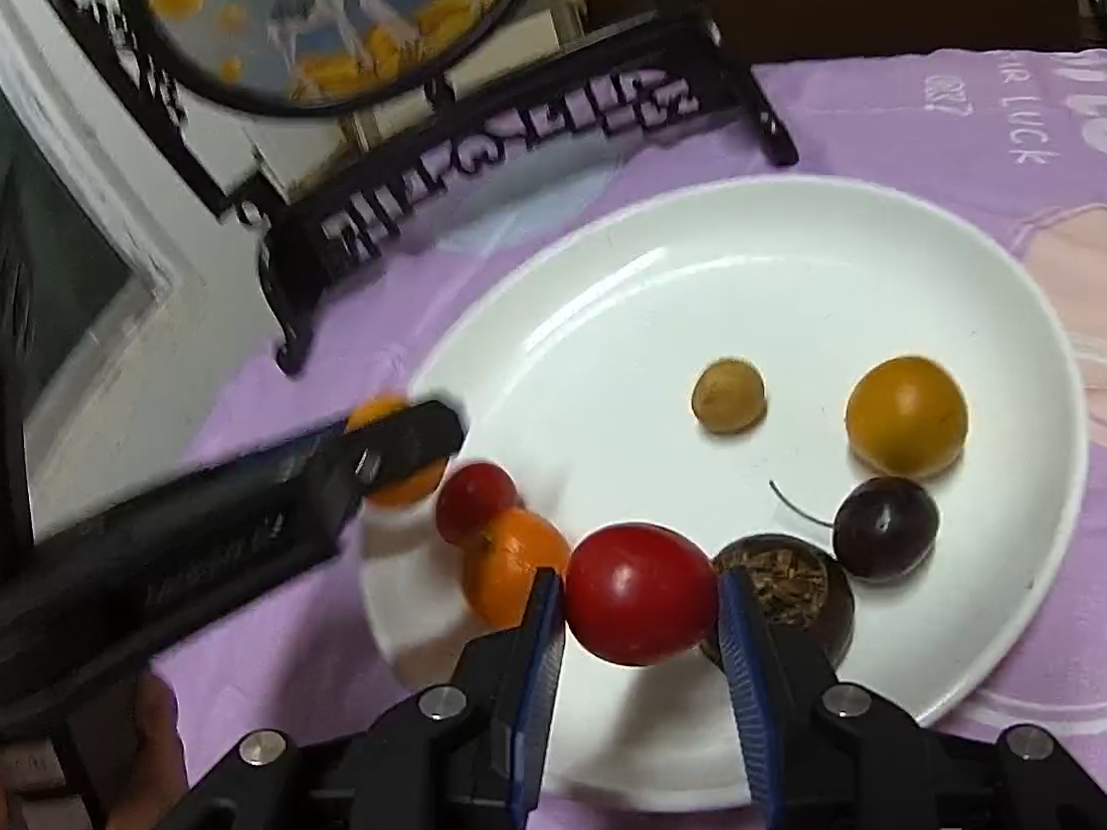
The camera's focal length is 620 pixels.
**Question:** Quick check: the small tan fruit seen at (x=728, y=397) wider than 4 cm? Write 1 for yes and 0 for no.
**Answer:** 0

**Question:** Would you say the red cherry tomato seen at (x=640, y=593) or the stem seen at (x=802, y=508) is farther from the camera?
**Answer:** the stem

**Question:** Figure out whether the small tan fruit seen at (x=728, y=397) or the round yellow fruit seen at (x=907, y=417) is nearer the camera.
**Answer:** the round yellow fruit

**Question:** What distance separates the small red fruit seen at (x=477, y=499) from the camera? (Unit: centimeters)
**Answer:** 21 cm

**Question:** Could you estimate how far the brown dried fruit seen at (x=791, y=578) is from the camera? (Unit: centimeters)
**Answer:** 15 cm

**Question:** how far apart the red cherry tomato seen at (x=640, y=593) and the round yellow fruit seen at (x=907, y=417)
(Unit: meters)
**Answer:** 0.09 m

